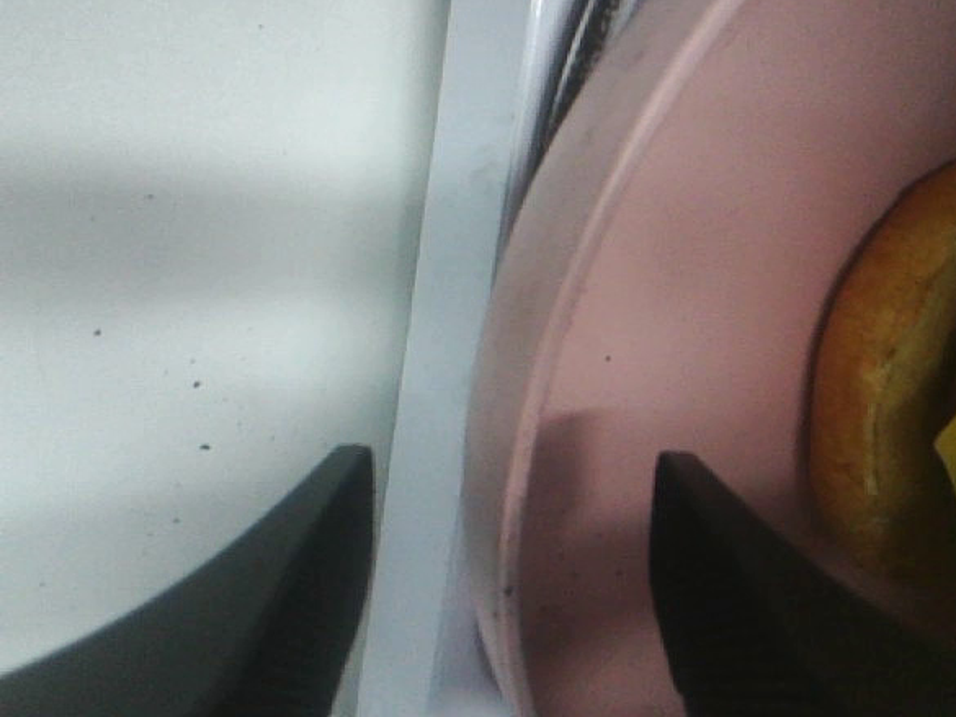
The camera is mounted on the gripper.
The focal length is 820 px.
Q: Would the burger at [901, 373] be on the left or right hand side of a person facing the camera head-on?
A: left
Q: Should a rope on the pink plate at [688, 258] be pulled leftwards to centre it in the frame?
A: yes
